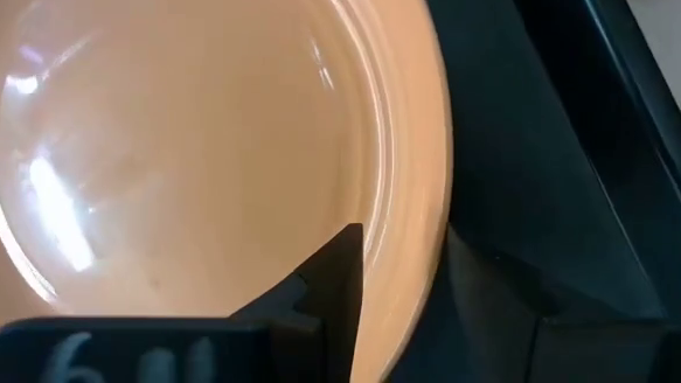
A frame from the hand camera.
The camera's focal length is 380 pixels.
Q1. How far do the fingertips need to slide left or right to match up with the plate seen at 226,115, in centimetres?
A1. 7 left

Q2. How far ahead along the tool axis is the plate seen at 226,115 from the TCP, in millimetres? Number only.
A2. 53

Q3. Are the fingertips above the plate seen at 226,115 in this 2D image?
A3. no

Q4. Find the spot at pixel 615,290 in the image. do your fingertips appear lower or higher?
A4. higher

